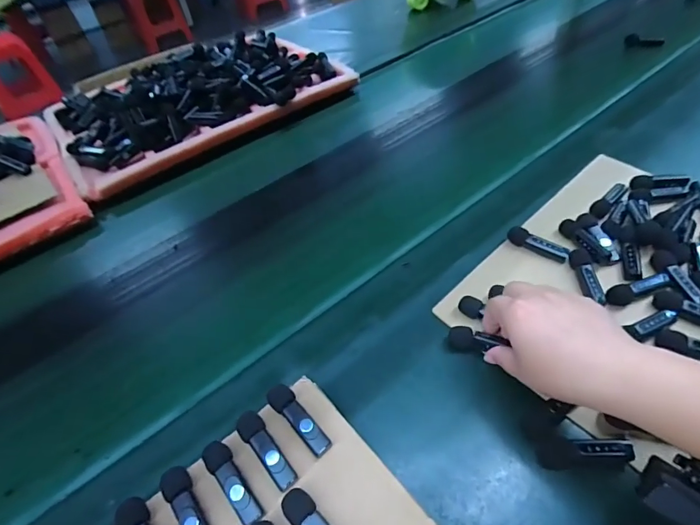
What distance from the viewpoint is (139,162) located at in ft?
1.984

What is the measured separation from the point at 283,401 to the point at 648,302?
14.11 inches

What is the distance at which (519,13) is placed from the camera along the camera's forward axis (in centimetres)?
112.2

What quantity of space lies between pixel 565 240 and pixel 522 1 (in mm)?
937

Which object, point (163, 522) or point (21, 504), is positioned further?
point (21, 504)

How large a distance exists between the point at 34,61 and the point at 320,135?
2.020 meters

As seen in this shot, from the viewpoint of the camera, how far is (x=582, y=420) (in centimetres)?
33.5

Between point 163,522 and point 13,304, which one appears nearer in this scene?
point 163,522

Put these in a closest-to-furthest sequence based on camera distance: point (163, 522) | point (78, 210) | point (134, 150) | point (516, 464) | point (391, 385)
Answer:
1. point (163, 522)
2. point (516, 464)
3. point (391, 385)
4. point (78, 210)
5. point (134, 150)

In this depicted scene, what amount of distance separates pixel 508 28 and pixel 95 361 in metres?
1.250

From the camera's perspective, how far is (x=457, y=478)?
1.034 feet

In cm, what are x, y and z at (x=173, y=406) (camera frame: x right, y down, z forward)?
(-16.2, 13.2, 37.3)

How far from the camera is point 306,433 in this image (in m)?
0.306

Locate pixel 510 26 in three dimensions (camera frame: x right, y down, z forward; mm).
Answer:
(445, -655, 1127)

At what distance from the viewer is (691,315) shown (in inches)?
14.76

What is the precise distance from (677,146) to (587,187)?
7.48 inches

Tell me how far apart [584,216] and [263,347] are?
14.87 inches

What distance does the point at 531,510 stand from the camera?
0.298 meters

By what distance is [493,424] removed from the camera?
0.336m

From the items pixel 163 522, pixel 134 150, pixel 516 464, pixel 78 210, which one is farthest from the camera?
pixel 134 150

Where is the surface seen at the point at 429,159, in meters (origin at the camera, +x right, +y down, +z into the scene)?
(0.117, -0.152, 0.601)

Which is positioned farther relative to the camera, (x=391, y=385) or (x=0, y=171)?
(x=0, y=171)

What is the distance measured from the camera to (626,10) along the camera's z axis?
927 mm
